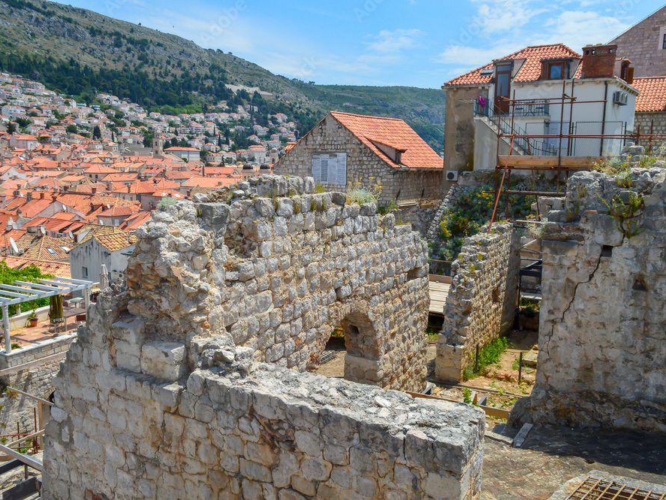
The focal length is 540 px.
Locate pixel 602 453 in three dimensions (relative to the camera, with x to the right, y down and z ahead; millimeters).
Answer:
(3028, 2287, 6154)

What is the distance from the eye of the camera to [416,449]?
10.7ft

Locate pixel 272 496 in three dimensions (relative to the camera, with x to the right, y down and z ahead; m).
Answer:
(-0.43, 1.75, 3.83)

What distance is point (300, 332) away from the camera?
18.4ft

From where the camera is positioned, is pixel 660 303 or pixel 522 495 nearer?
pixel 522 495

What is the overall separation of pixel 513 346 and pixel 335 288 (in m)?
7.86

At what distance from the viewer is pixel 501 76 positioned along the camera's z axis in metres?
21.6

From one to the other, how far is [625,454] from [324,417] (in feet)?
14.2

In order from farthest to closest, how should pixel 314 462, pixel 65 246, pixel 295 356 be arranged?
1. pixel 65 246
2. pixel 295 356
3. pixel 314 462

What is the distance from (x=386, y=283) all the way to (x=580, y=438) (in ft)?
9.80

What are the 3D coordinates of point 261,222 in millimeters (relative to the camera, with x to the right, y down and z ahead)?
(-646, -244, 4872)

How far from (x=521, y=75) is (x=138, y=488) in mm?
20527

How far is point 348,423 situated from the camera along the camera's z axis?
11.3 ft

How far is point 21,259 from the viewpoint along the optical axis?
30478 mm

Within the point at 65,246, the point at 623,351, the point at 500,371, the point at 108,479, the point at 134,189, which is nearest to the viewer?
the point at 108,479

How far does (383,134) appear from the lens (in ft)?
80.1

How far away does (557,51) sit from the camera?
2117 cm

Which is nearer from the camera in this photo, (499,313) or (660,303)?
(660,303)

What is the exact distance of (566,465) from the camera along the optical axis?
5.86 meters

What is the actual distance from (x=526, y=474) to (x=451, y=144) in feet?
62.6

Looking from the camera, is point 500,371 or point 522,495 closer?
point 522,495

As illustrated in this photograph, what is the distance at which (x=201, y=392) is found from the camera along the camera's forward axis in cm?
396

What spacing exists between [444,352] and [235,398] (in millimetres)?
7202
